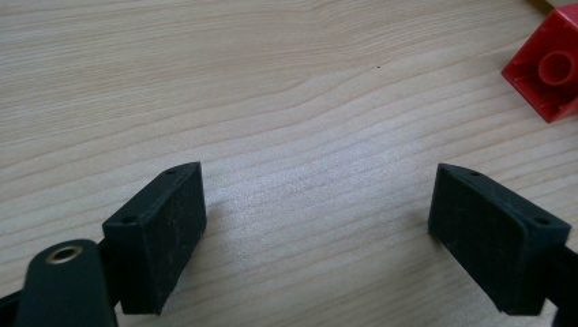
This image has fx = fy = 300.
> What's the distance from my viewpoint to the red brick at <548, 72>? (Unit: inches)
4.7 inches
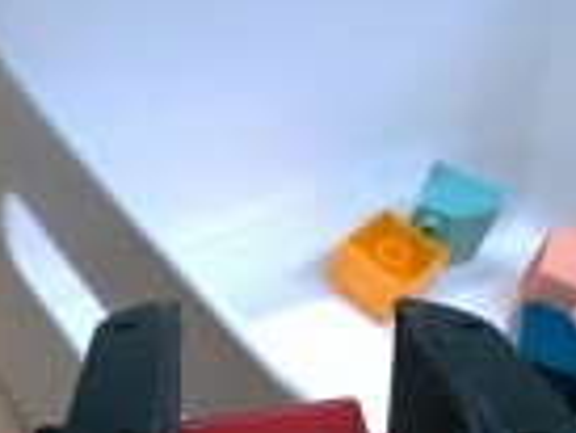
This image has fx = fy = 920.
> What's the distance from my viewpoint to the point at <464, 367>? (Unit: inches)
3.6 inches
